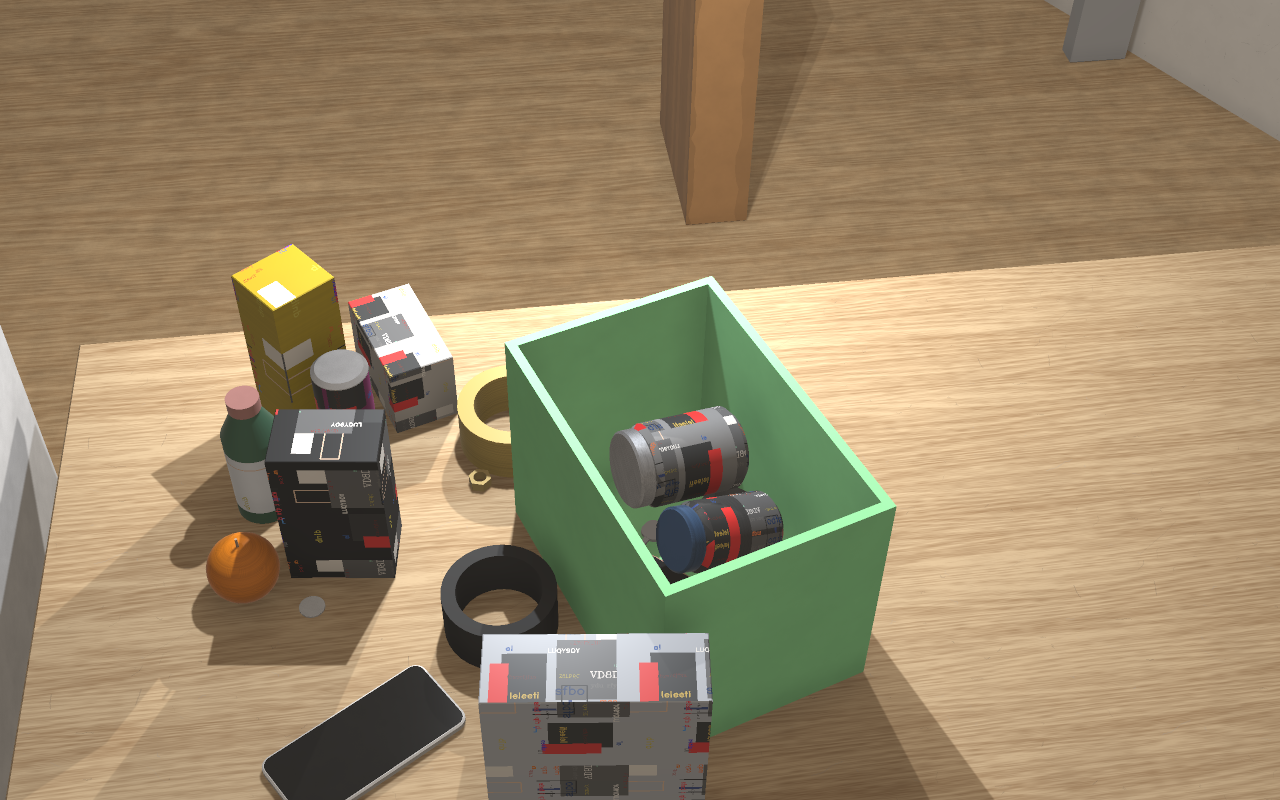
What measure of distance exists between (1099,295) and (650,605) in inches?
30.58

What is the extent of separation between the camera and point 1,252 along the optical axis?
9.902 ft

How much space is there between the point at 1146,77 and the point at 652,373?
8.083ft

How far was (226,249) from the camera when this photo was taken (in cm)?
303.4

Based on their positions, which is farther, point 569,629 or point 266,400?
point 266,400

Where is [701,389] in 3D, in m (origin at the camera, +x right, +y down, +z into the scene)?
(0.058, -0.010, 1.471)

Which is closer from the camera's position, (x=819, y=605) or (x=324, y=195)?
(x=819, y=605)

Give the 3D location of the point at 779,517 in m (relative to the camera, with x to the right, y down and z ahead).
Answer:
(0.119, 0.100, 1.324)

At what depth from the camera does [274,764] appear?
1272mm

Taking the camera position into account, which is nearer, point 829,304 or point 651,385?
point 651,385

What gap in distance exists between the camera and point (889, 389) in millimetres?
1599

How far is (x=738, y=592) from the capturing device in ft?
3.855

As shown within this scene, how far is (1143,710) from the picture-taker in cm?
133.0

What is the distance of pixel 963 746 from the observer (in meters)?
1.302

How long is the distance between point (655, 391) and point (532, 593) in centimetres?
21.7

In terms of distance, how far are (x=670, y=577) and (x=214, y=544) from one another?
425 millimetres

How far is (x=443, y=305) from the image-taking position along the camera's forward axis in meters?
2.928
